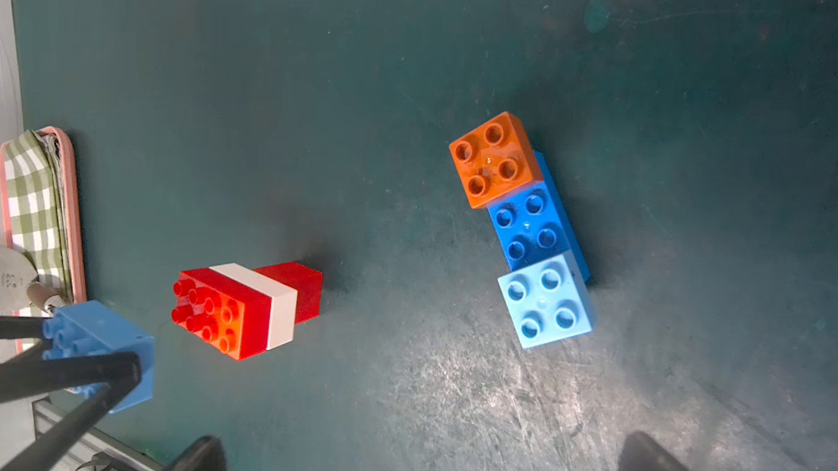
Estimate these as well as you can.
Q: If someone accidentally deleted half the image and the blue brick near (545, 295) survived, which half went, right or left?
A: left
Q: Which way should the camera pan to push the blue brick near (545, 295) further from the centre of the view, right or left?
A: left
